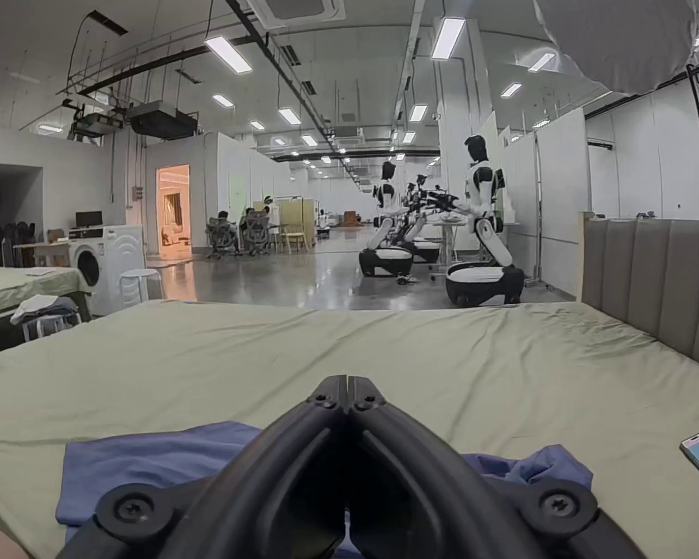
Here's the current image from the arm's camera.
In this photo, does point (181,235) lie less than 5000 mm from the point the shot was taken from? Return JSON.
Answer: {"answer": false}
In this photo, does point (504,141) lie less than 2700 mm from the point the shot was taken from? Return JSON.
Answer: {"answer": false}
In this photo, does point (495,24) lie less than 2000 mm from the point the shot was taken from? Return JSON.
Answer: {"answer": false}
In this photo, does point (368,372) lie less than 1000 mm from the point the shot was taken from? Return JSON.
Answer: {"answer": true}
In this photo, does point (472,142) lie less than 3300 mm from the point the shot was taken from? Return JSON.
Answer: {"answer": true}
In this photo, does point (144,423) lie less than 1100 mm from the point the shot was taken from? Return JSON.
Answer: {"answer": true}
